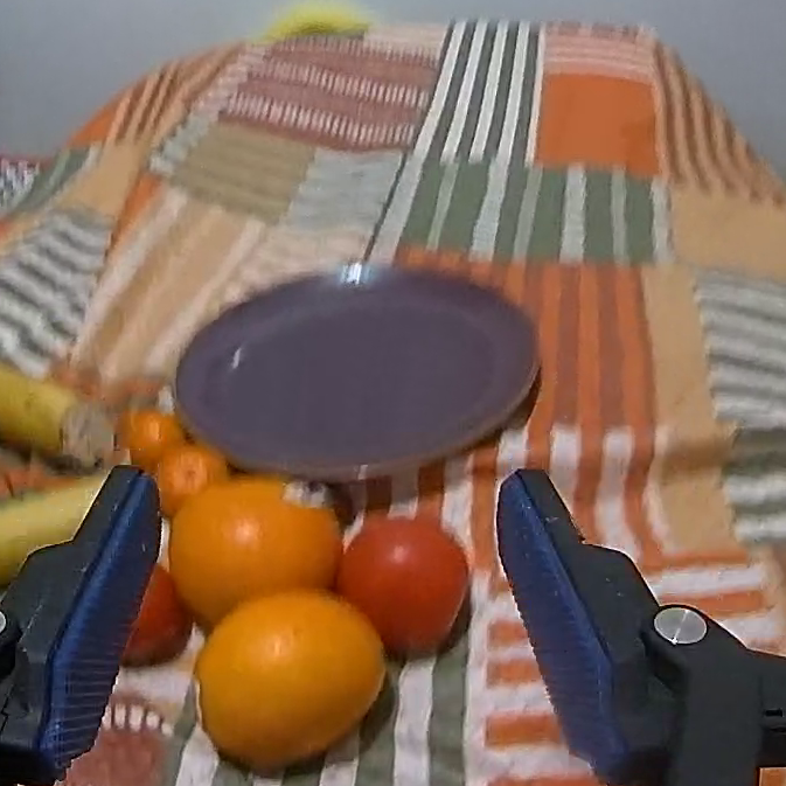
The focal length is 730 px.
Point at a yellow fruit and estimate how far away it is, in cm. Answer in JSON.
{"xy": [289, 670], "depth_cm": 19.1}
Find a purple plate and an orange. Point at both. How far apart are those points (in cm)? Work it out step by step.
Purple plate: at (367, 370), depth ≈ 39.1 cm
Orange: at (192, 460), depth ≈ 31.2 cm
Offset across the image ≈ 8.8 cm
Depth offset = 39.1 − 31.2 = 7.9 cm
Straight-line distance = √(offset across the image² + depth offset²) = √(8.8² + 7.9²) = 11.8 cm
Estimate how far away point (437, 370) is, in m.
0.378
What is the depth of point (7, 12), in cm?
147.5
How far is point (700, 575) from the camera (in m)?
0.245
